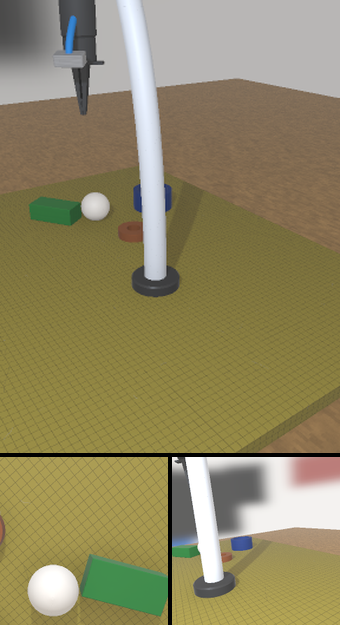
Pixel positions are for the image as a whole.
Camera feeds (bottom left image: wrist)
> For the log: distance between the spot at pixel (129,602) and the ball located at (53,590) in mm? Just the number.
104
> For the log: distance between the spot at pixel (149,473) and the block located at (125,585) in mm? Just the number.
153
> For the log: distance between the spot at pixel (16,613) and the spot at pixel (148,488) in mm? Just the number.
257
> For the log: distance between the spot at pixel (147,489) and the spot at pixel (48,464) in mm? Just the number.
137
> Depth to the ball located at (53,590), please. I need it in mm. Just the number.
306
